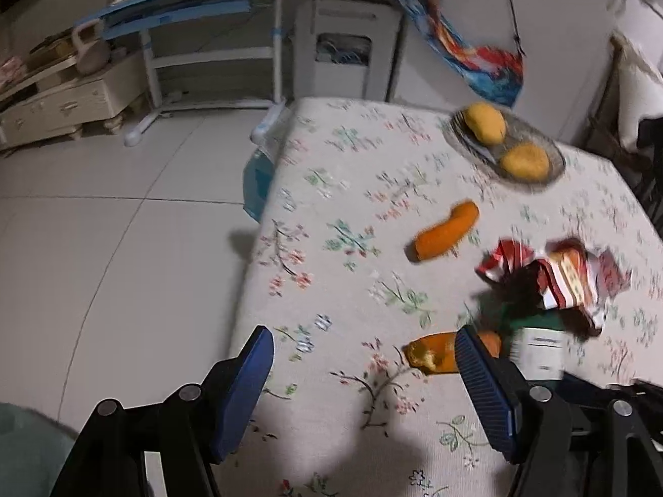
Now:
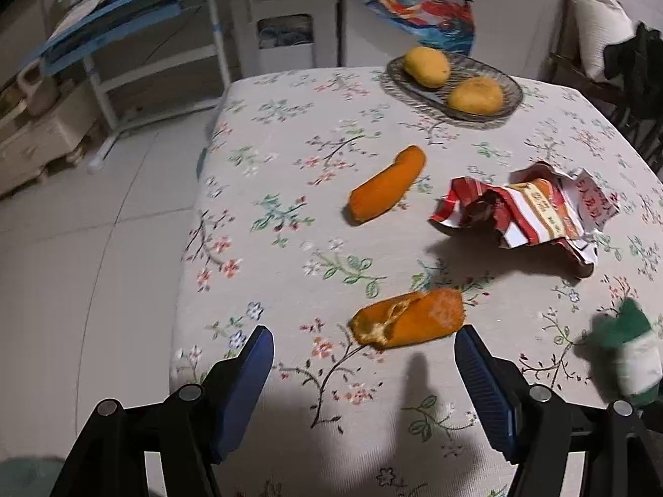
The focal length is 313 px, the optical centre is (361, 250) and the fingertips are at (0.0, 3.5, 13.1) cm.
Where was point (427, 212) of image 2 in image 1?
[475, 262]
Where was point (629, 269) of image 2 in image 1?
[629, 336]
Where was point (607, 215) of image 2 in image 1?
[620, 288]
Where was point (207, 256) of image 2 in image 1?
[281, 264]
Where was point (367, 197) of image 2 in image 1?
[430, 241]
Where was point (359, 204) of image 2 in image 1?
[423, 246]
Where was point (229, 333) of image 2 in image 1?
[296, 338]
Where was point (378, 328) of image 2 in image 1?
[429, 355]
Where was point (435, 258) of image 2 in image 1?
[478, 304]
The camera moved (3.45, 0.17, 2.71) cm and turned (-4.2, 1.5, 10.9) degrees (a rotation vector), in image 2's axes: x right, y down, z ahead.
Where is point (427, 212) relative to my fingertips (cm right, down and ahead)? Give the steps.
Same point in image 1: (475, 262)
Lens distortion: too large to triangulate
Depth: about 19.5 cm
Right of the camera = (x - centre x) * depth / focal length = (427 - 361) * 19.5 / 313 = 4.1 cm
Down from the camera = (y - centre y) * depth / focal length = (212 - 250) * 19.5 / 313 = -2.4 cm
Offset = (right, down, depth) - fingertips = (4.1, -2.4, 19.5) - (0.0, 3.5, 13.1) = (4.1, -5.9, 6.4) cm
Is that point where the fingertips would close? no
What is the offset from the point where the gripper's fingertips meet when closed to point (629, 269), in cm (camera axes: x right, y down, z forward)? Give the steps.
Same point in image 1: (629, 336)
Lens distortion: too large to triangulate
Depth: about 17.5 cm
Right of the camera: about 20.7 cm
Down from the camera: about 1.5 cm
Offset = (right, down, depth) - fingertips = (20.7, 1.5, 17.5) - (0.0, 3.5, 13.1) = (20.7, -2.0, 4.4) cm
Is that point where the fingertips would close? no
